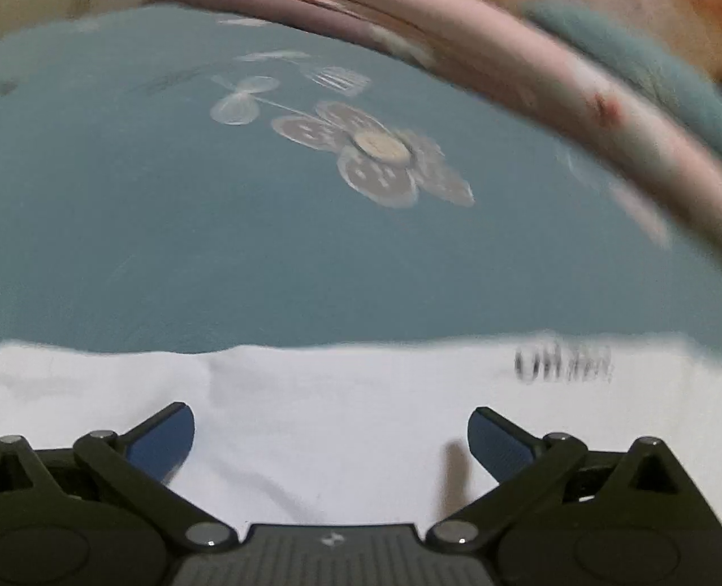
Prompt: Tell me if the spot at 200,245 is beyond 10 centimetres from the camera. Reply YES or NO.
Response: YES

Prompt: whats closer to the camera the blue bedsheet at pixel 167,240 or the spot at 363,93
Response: The blue bedsheet at pixel 167,240

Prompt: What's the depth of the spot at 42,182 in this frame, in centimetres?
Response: About 19.9 centimetres

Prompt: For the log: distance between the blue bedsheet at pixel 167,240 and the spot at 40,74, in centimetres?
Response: About 35.9 centimetres

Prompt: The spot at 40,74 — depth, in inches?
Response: About 12.6 inches

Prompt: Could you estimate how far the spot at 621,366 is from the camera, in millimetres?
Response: About 232 millimetres

